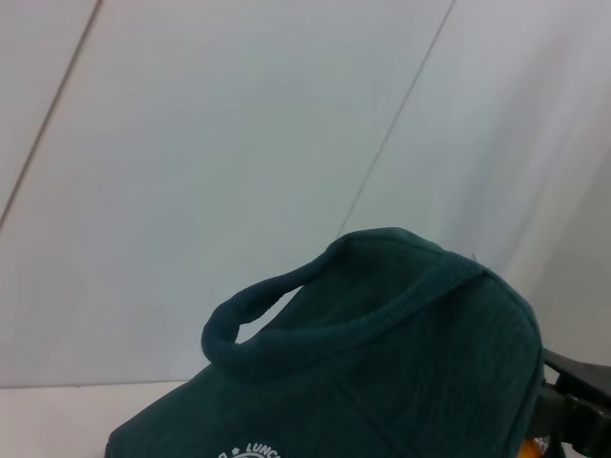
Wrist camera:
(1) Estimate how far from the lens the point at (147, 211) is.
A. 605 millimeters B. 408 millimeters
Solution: B
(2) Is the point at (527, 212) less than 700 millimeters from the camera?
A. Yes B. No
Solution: B
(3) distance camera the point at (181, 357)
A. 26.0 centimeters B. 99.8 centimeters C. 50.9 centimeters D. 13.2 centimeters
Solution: C
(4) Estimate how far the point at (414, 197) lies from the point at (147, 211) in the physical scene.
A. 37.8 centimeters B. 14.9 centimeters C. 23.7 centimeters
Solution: A
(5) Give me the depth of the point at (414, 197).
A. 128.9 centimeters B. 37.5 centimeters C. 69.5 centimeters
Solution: C
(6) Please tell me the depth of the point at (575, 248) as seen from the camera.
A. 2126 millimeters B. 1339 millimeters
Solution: B
